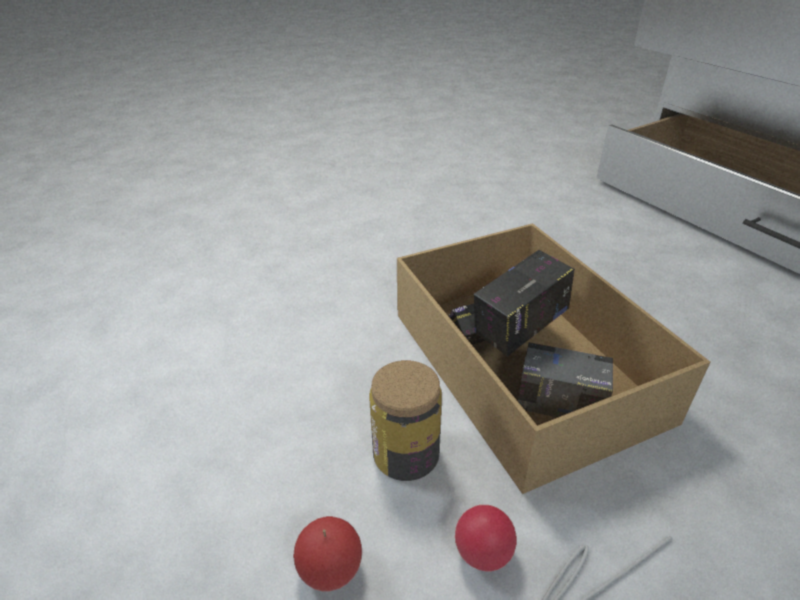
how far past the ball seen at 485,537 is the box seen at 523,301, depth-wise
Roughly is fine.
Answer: 15cm
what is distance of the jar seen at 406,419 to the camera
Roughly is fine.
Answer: 61cm
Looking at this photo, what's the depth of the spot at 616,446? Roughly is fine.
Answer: 71cm
